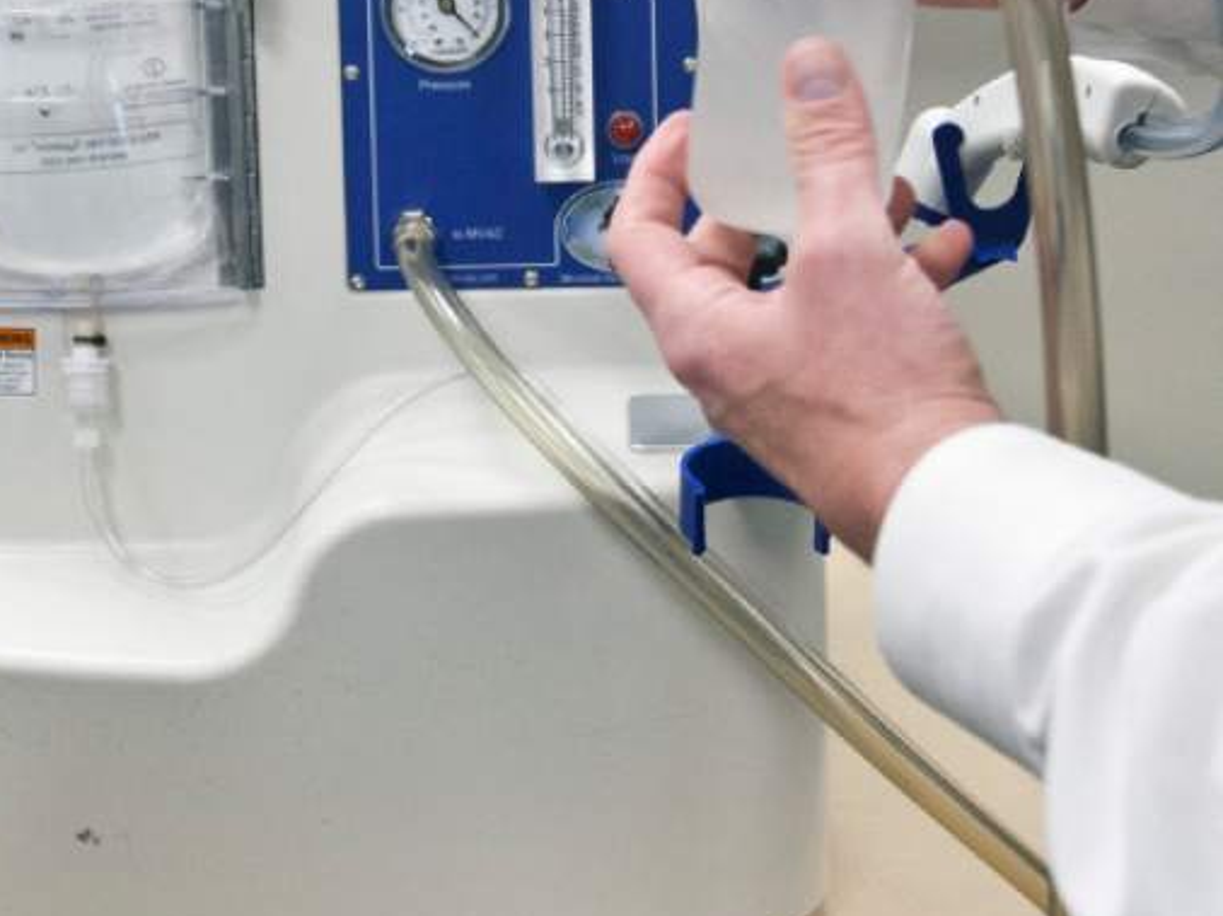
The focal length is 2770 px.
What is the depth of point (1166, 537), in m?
0.74
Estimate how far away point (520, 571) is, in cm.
96.3
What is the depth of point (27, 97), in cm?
101.1
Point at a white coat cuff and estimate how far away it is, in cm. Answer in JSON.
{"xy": [994, 571], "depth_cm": 75.3}
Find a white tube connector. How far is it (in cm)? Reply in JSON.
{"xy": [1004, 124], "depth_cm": 98.7}
